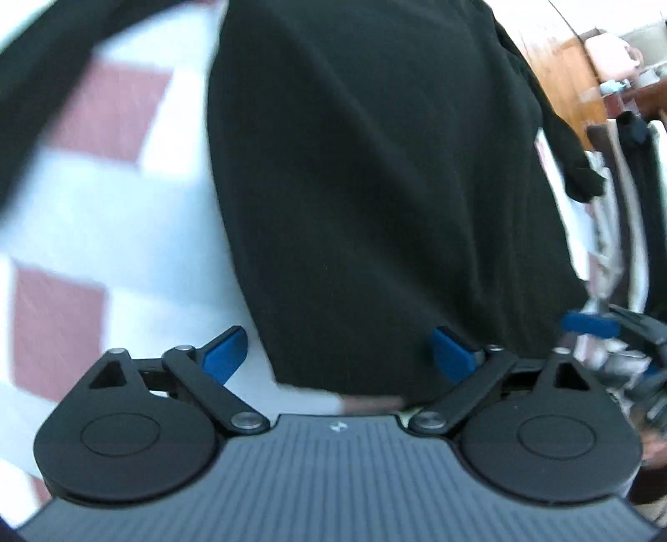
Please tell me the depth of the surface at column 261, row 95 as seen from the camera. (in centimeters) 15.0 centimeters
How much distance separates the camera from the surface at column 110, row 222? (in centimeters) 12.1 centimeters
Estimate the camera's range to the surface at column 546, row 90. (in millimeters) 395 millimeters
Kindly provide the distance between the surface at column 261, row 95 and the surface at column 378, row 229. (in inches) 4.1 inches
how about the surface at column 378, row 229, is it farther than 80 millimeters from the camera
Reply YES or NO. YES
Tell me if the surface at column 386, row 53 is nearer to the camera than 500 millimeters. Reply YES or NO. YES
